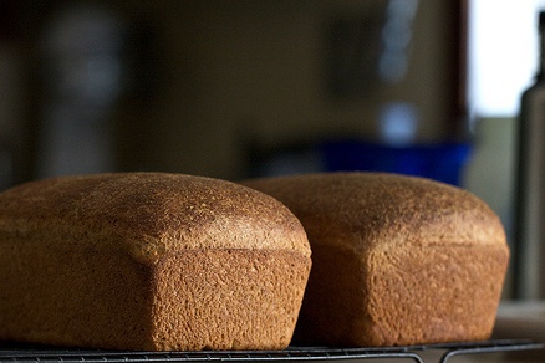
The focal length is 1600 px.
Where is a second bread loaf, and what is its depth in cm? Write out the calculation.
Pixel: (395, 260)
Edges: (245, 183), (499, 292)
Apparent span = sqrt((499 - 245)**2 + (292 - 183)**2) = 276 px
Actual span ~ 17.1 cm
Depth = focal length * actual span / apparent span = 1600 * 17.1 / 276 = 99.1 cm
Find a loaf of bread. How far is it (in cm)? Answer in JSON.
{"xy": [136, 265], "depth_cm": 88.8}
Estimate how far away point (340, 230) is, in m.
0.97
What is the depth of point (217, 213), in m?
0.89
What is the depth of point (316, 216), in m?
0.99
